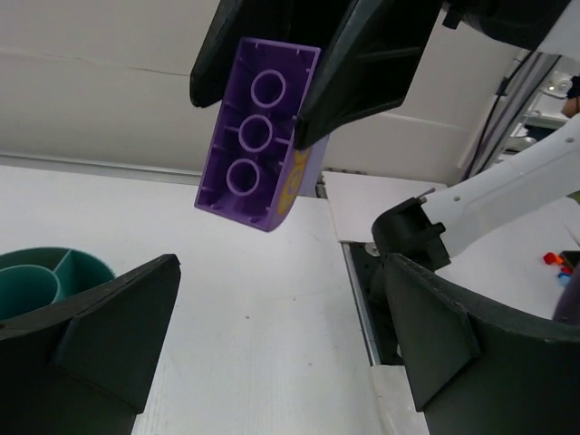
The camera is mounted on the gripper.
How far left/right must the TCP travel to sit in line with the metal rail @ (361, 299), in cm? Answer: Looks like 10.0 cm right.
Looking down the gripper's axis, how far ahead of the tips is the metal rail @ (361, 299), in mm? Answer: I'd say 142 mm.
